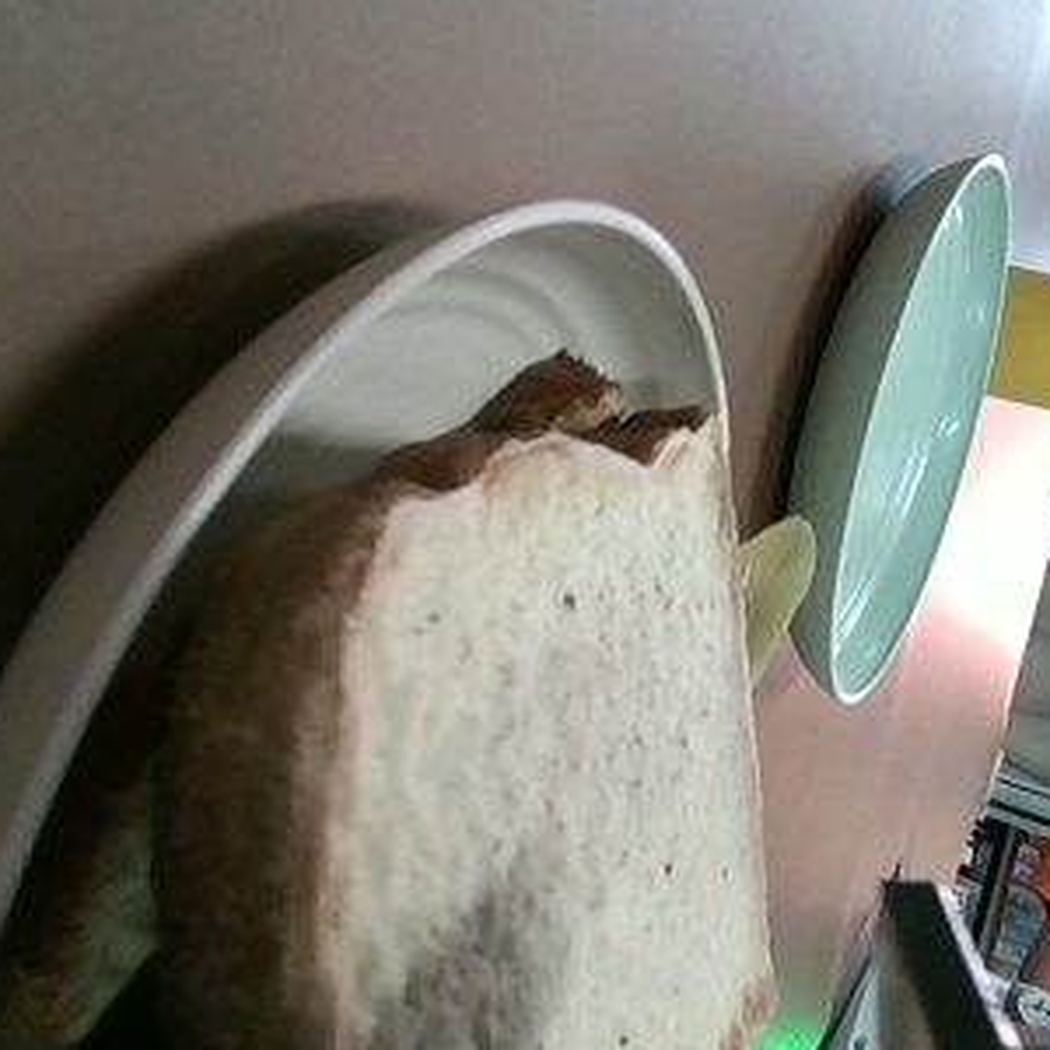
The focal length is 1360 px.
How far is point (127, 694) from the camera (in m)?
0.151
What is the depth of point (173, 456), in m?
0.143
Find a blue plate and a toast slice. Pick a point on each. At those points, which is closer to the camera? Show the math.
Blue plate: pixel (880, 369), depth: about 39.8 cm
Toast slice: pixel (460, 887), depth: about 14.3 cm
Compare the depths: 14.3 < 39.8
Closer: toast slice
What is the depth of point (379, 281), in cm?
15.6
